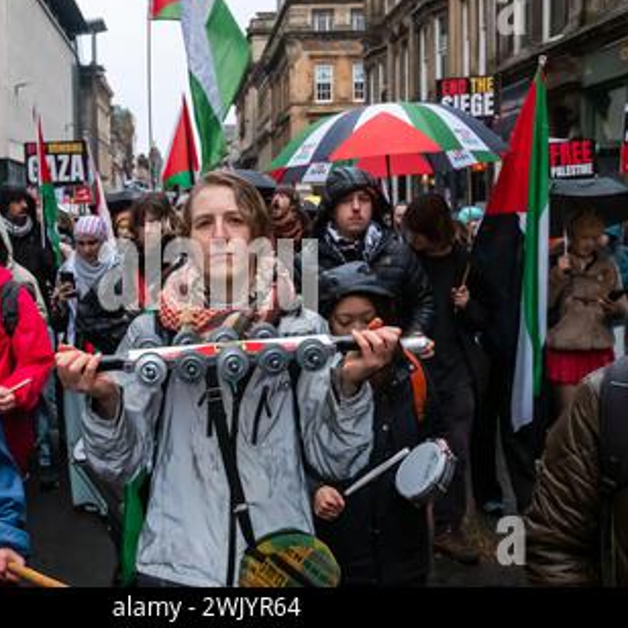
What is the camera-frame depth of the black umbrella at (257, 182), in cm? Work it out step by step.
Edges: (236, 169), (270, 198)
Physical size across the line of sight ≈ 28.1 cm
Size in the image = √((270 - 236)² + (198 - 169)²) = 45 px
Focal length ≈ 950 px
Depth = focal length · physical size / size in the image = 950 · 28.1 / 45 = 593.2 cm
